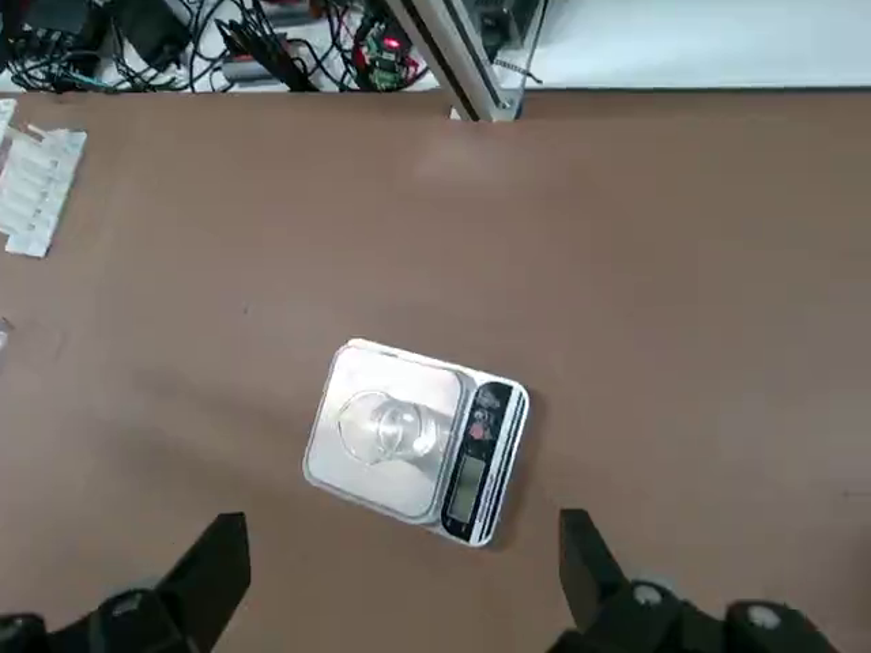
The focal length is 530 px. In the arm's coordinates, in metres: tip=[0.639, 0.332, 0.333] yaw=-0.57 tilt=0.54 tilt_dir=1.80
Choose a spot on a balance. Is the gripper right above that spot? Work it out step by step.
Balance: at (413, 445)
Where the gripper would land: (582, 480)
Gap right in the picture ≈ -0.141 m
Gap up in the picture ≈ 0.032 m
Picture right, in the arm's axes = (cos(yaw), sin(yaw)) = (cos(-0.57), sin(-0.57)) = (0.842, -0.540)
Picture up, in the arm's axes = (-sin(yaw), cos(yaw)) = (0.540, 0.842)
Move = gap right · picture right + gap up · picture up = -0.141 · (0.842, -0.540) + 0.032 · (0.540, 0.842) = (-0.101, 0.103) m
New position = tip + move = (0.639, 0.332) + (-0.101, 0.103) = (0.538, 0.435) m
Length of the move = √((-0.101)² + 0.103²) = 0.144 m
Lined up (within 0.02 m)? 0.144 ≥ 0.02, so no
